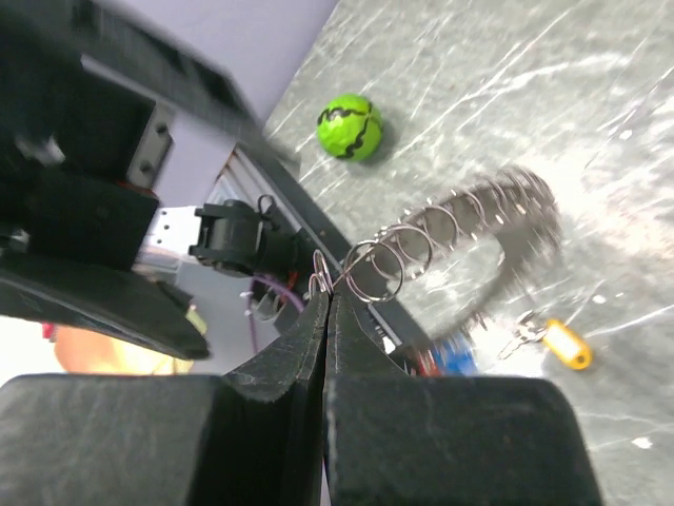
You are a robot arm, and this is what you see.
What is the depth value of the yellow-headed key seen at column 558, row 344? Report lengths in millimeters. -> 343
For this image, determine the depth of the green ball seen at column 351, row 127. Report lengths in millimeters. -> 486
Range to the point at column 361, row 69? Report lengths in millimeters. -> 600
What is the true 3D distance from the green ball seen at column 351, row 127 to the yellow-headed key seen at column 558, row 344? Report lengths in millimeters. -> 315
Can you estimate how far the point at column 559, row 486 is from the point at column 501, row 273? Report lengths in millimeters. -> 390
